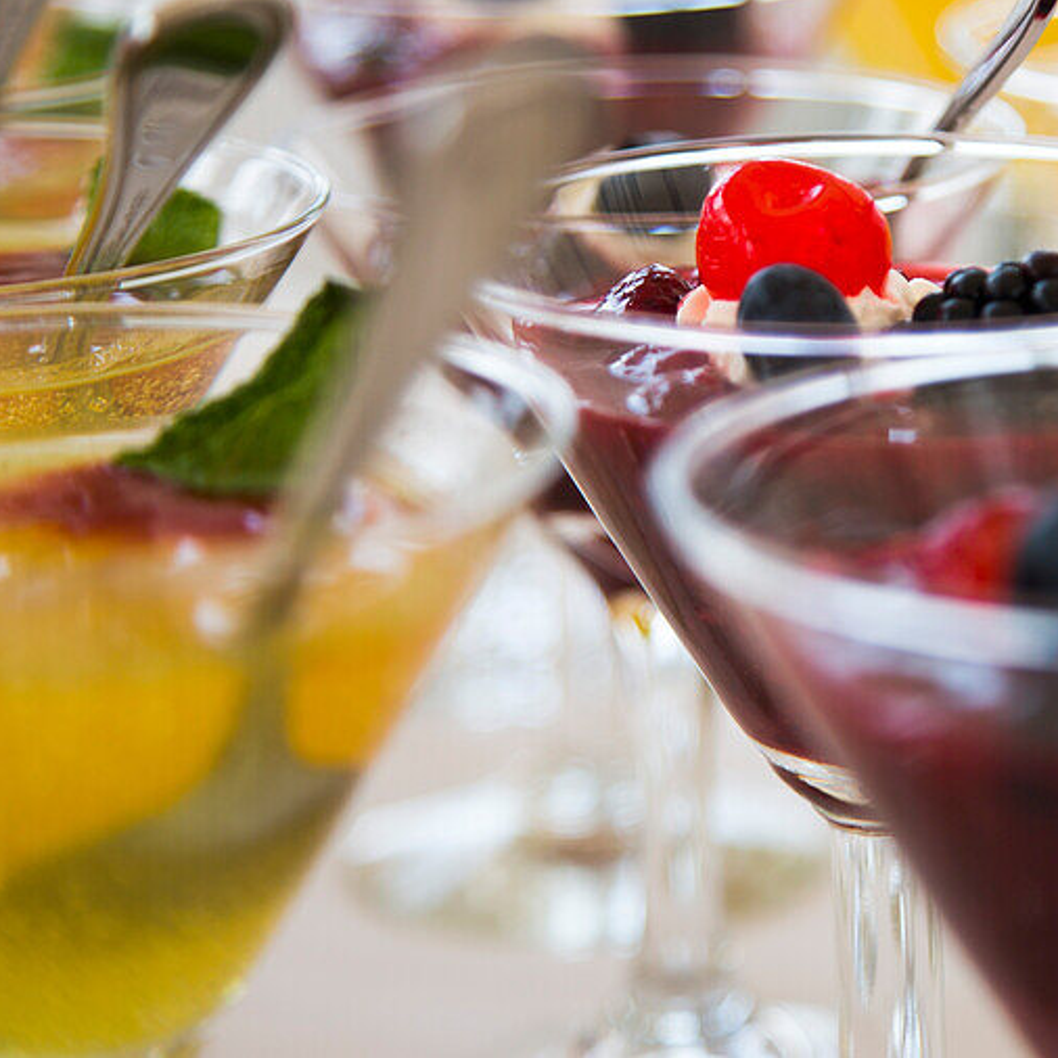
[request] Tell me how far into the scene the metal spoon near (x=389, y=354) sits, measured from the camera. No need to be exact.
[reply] I'd say 14 inches.
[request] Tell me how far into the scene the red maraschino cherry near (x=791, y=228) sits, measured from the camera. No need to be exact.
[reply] I'd say 17 inches.
